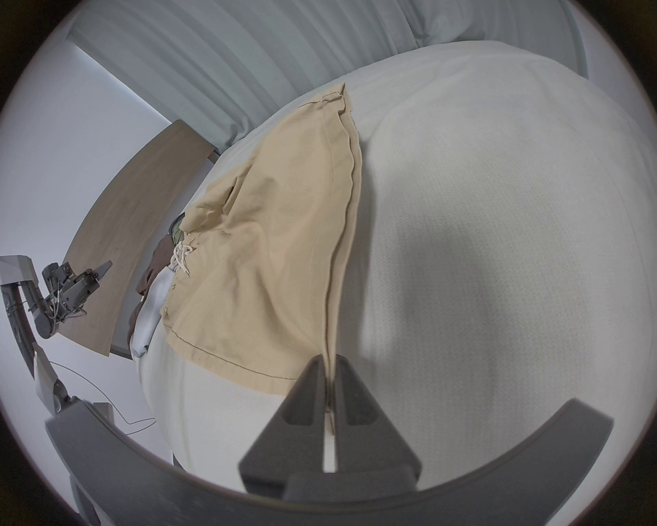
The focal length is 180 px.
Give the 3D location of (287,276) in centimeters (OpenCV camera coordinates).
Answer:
(-3.0, 1.0, 13.2)

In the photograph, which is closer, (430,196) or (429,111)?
(430,196)

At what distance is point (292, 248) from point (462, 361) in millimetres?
130

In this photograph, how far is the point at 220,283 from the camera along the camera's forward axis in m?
0.174

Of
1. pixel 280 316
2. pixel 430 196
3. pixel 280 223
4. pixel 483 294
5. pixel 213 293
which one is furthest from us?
pixel 213 293

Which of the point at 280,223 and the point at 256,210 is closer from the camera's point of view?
the point at 280,223

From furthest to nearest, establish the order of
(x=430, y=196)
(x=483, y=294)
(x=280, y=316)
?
(x=280, y=316) → (x=430, y=196) → (x=483, y=294)

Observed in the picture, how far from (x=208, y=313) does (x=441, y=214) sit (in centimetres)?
22.8

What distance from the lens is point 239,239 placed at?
0.632ft

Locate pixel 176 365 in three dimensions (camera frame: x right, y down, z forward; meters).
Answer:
(-0.233, 0.157, 0.196)

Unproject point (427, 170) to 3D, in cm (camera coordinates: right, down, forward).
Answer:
(7.5, -7.0, 11.3)

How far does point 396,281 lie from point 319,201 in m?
0.080

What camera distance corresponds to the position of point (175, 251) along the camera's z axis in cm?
32.5

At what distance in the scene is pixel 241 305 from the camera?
0.150 metres

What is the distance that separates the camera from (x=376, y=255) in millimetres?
109

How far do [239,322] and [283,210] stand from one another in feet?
0.344

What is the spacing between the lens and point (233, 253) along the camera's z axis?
0.184 metres

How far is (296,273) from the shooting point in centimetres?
12.5

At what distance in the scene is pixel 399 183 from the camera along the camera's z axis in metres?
0.123

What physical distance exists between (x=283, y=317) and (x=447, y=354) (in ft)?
0.346

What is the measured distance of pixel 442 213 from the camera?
0.312 feet

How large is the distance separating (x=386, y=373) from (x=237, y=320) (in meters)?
0.129
